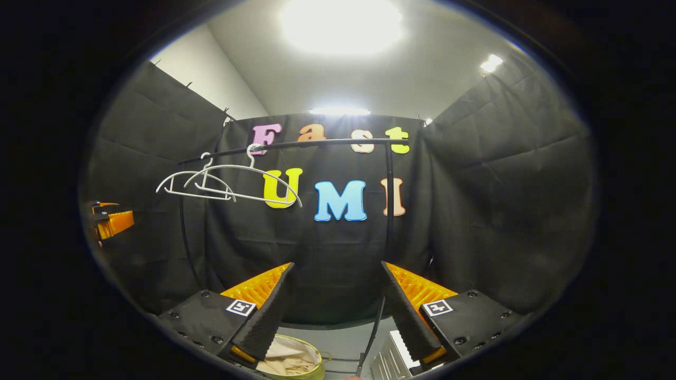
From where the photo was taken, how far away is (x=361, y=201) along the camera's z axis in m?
1.101

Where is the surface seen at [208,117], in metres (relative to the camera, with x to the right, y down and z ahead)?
(-1.166, -0.761, 1.000)

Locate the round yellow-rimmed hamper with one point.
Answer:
(311,372)

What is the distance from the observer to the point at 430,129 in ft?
3.475

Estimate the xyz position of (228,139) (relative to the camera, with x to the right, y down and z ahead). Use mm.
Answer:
(-986, -550, 1192)

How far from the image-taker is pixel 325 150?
119.5cm

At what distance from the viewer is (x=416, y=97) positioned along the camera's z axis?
200.9cm

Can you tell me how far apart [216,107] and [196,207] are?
41.70 inches

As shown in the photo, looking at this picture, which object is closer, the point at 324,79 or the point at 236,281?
the point at 236,281

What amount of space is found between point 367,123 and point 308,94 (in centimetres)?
155.7

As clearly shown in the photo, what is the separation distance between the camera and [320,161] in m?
1.175

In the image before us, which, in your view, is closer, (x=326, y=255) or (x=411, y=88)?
(x=326, y=255)

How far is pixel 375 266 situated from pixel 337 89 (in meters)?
2.523

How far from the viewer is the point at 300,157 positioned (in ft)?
3.899

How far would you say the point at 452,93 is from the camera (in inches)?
66.10

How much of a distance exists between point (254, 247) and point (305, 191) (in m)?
0.557

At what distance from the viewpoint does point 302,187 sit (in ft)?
3.689
